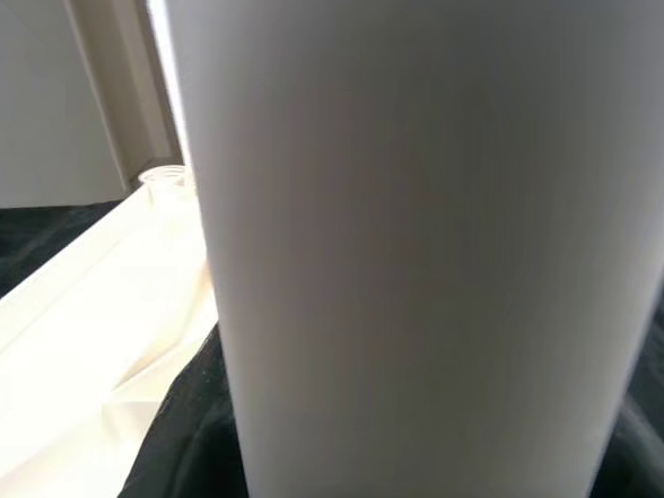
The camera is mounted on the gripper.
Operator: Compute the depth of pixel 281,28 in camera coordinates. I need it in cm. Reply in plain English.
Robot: Measured from the camera, pixel 281,28 is 3.9 centimetres away.
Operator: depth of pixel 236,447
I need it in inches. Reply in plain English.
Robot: The depth of pixel 236,447 is 2.5 inches.
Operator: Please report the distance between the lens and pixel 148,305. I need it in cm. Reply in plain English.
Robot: From where the picture was taken, pixel 148,305 is about 29.0 centimetres away.
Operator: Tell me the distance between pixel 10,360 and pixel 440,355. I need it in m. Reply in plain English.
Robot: The vector from pixel 10,360 to pixel 440,355 has a length of 0.276 metres.
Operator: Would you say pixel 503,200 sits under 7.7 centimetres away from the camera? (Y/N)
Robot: Y
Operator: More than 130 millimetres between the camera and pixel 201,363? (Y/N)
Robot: N
